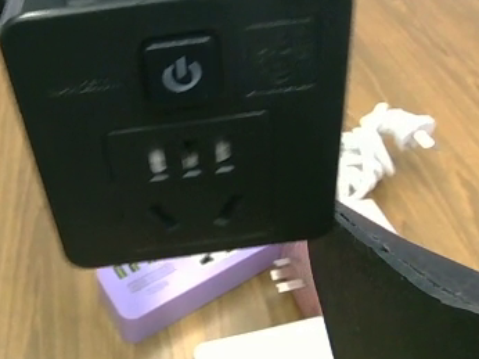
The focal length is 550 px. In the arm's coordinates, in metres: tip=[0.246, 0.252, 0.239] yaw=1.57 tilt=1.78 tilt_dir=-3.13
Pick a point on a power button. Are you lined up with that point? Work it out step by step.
Power button: at (183, 67)
Spot straight below the gripper: (147, 210)
Error right in the picture: about 0.005 m
Error up in the picture: about -0.027 m (measured parallel to the ground, though from here the point appears above the landing spot)
Picture right, in the arm's axes = (cos(yaw), sin(yaw)) = (cos(1.57), sin(1.57)) = (0.001, 1.000)
Picture up, in the arm's axes = (-sin(yaw), cos(yaw)) = (-1.000, 0.001)
Move = error right * picture right + error up * picture up = 0.005 * (0.001, 1.000) + (-0.027) * (-1.000, 0.001) = (0.027, 0.005) m
Target = tip + move = (0.246, 0.252) + (0.027, 0.005) = (0.273, 0.257) m
Length of the move = sqrt(0.027^2 + 0.005^2) = 0.027 m
Lined up (within 0.02 m)? 0.027 >= 0.02, so no
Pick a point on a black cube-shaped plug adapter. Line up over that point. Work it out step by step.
Black cube-shaped plug adapter: at (173, 39)
Spot straight below the gripper: (147, 210)
Error right in the picture: about 0.003 m
Error up in the picture: about -0.026 m (measured parallel to the ground, though from here the point appears above the landing spot)
Picture right, in the arm's axes = (cos(yaw), sin(yaw)) = (cos(1.57), sin(1.57)) = (0.001, 1.000)
Picture up, in the arm's axes = (-sin(yaw), cos(yaw)) = (-1.000, 0.001)
Move = error right * picture right + error up * picture up = 0.003 * (0.001, 1.000) + (-0.026) * (-1.000, 0.001) = (0.026, 0.003) m
Target = tip + move = (0.246, 0.252) + (0.026, 0.003) = (0.272, 0.255) m
Length of the move = sqrt(0.026^2 + 0.003^2) = 0.026 m
Lined up before the move (within 0.02 m)? 0.026 >= 0.02, so no
